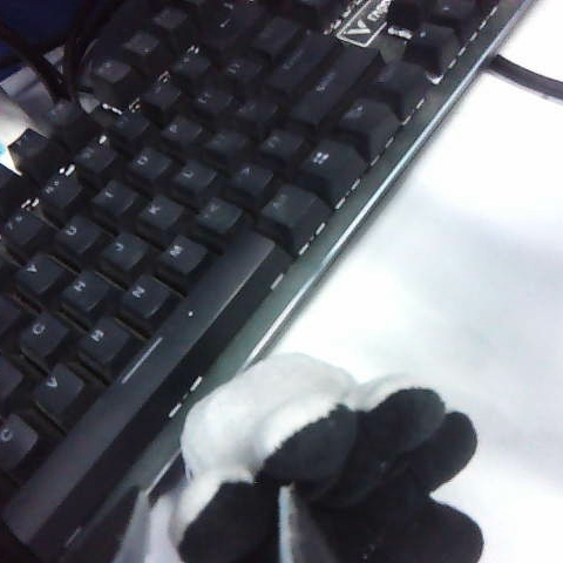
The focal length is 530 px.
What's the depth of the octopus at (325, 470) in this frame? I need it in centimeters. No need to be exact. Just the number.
11
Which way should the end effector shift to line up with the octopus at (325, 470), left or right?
right
